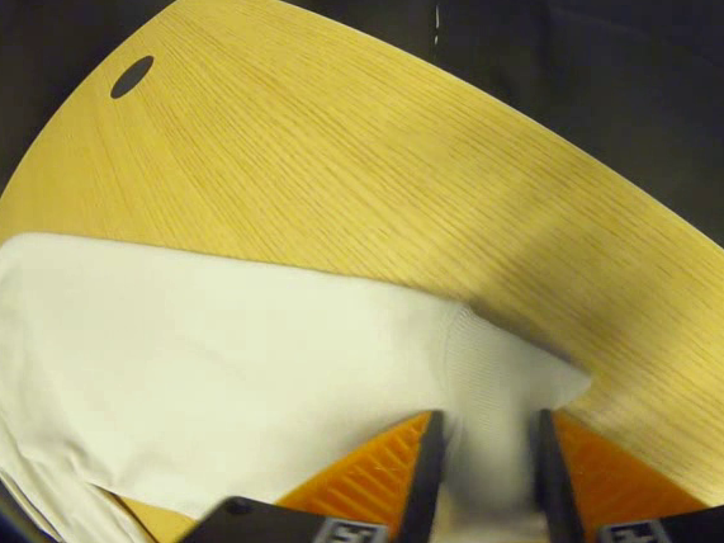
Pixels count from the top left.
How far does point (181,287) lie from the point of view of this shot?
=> Its depth is about 20.4 centimeters.
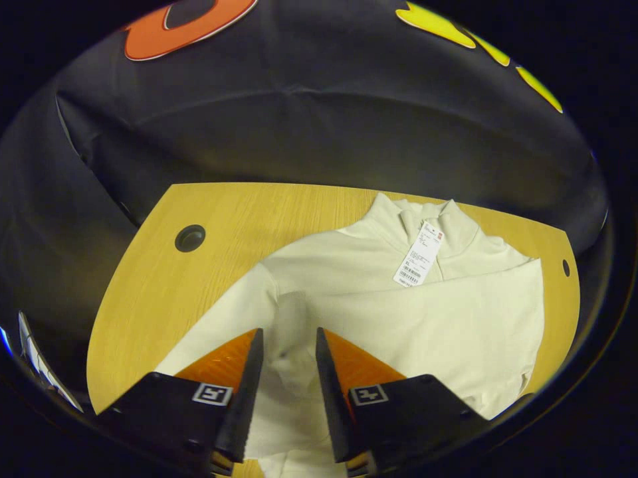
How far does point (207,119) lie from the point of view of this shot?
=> Its depth is about 25.1 centimeters.
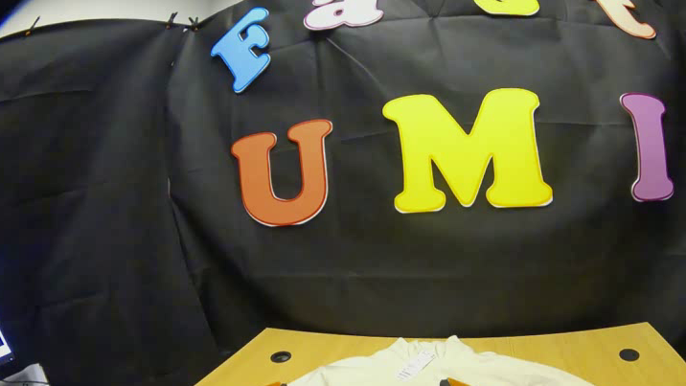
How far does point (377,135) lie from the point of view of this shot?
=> Its depth is about 69.1 centimeters.
